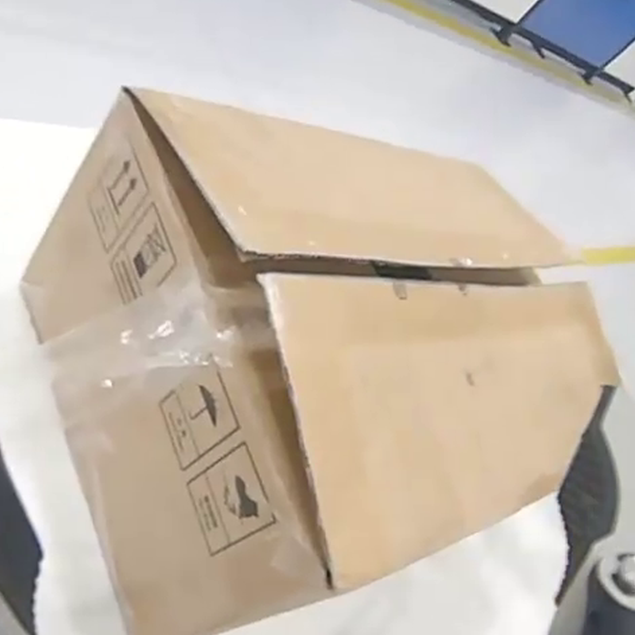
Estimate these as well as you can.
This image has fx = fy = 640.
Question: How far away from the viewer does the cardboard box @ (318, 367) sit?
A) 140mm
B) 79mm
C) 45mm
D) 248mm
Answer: D

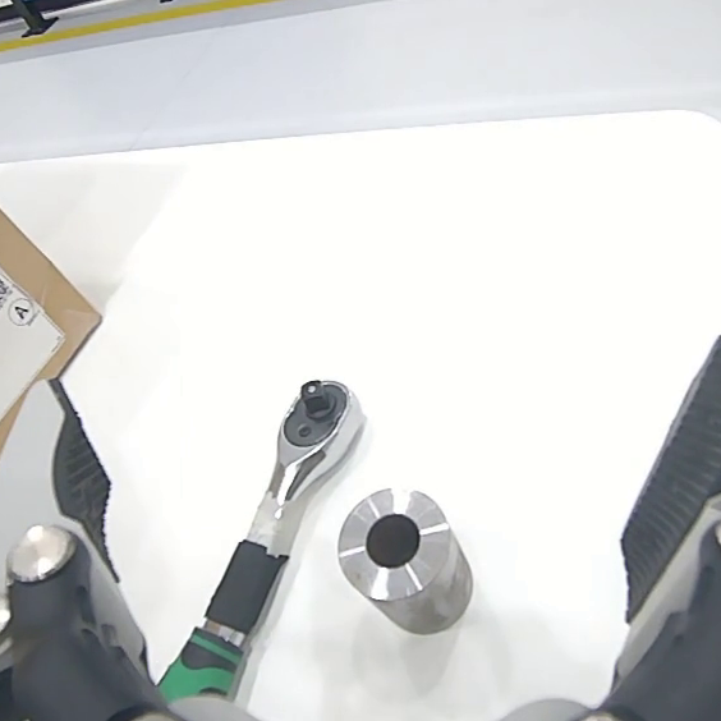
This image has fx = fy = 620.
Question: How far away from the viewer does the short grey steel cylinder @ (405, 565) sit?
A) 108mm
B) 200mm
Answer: B

